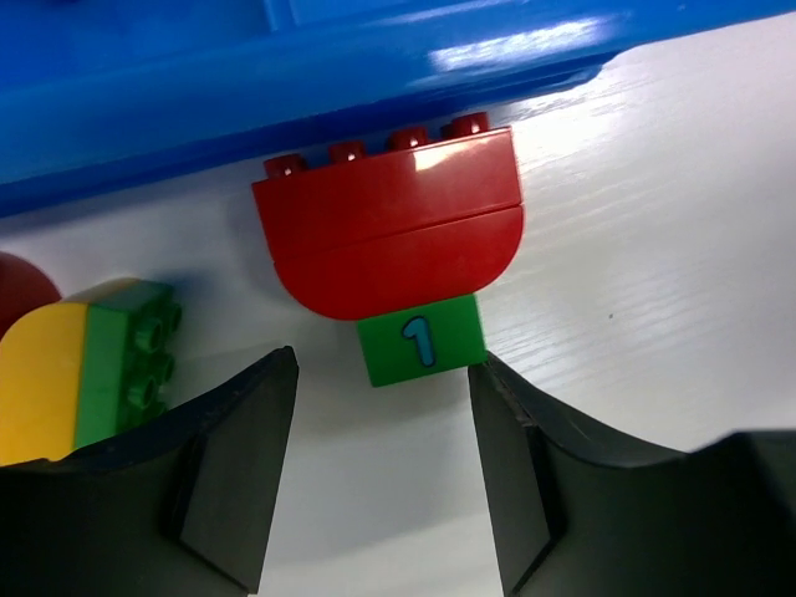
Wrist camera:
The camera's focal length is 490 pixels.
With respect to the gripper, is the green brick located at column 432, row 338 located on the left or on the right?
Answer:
Right.
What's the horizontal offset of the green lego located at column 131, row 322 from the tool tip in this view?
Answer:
Left by 2.4 in.
